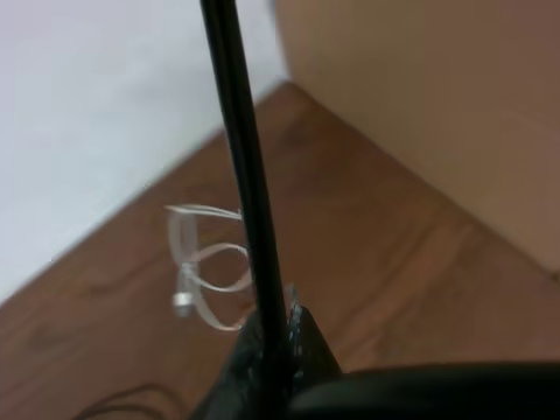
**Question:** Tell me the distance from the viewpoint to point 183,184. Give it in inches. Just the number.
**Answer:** 20.7

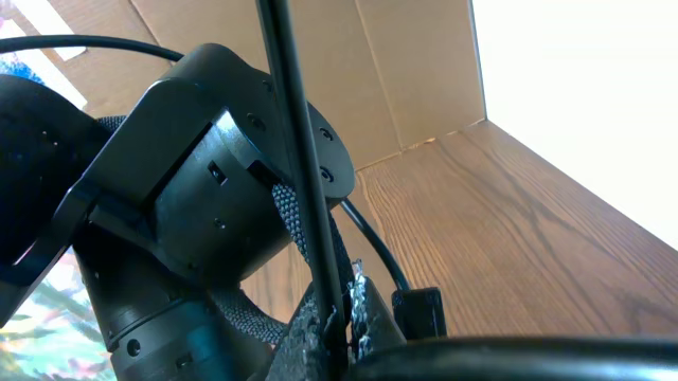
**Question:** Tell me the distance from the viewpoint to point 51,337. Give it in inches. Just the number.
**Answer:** 42.1

